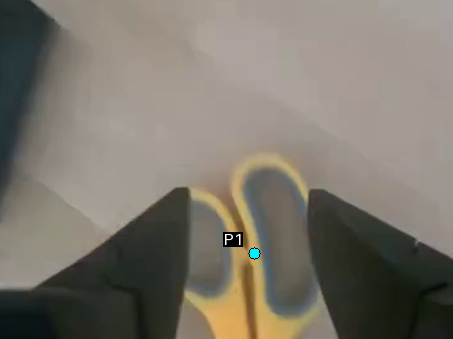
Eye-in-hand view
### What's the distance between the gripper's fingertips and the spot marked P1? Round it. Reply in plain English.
7cm from the fingertips.

